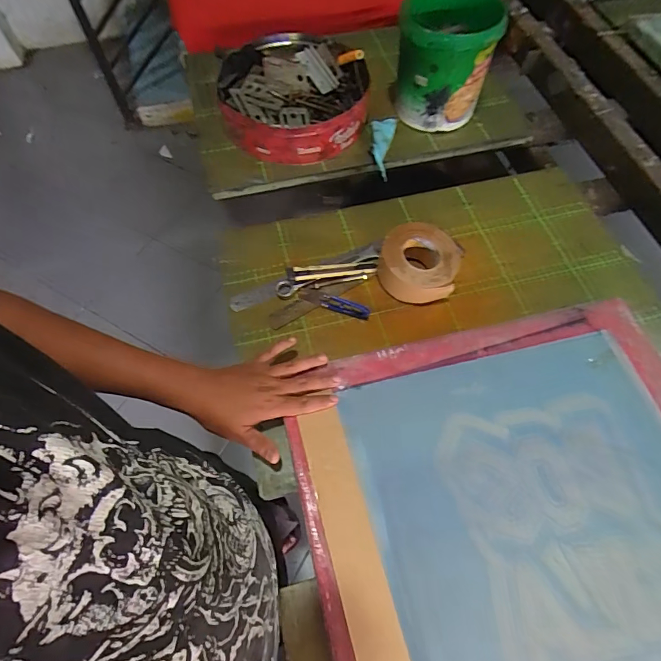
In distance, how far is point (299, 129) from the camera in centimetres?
65.2

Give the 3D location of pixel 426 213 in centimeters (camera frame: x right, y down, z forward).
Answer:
(15.2, -18.6, 66.6)

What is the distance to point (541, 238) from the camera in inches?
25.32

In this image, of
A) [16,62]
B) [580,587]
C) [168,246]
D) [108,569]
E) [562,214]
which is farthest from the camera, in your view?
[16,62]

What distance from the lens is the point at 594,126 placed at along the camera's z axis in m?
0.716

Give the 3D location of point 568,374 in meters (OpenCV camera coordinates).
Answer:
(0.292, 0.054, 0.515)

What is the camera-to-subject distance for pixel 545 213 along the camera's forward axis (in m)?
0.674

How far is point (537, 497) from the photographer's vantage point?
45.0 cm

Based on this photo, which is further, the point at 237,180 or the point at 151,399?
the point at 237,180

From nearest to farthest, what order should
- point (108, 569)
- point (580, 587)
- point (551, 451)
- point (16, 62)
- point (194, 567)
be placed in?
point (108, 569) < point (194, 567) < point (580, 587) < point (551, 451) < point (16, 62)

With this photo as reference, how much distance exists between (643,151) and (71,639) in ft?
2.951

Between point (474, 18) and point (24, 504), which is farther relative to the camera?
point (474, 18)

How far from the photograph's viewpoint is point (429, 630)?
15.84 inches

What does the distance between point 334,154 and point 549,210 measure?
0.363 metres

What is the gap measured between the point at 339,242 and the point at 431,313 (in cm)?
17.9

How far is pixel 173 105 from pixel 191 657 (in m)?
2.194

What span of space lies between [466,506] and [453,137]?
2.005ft

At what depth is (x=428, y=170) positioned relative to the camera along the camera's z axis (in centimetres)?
94.4

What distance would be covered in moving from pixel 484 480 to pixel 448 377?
123 mm

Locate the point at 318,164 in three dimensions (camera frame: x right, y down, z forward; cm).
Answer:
(-1.9, -27.9, 70.6)

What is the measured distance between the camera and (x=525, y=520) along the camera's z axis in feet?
1.445

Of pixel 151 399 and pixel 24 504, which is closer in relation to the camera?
pixel 24 504

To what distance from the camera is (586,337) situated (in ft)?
1.774
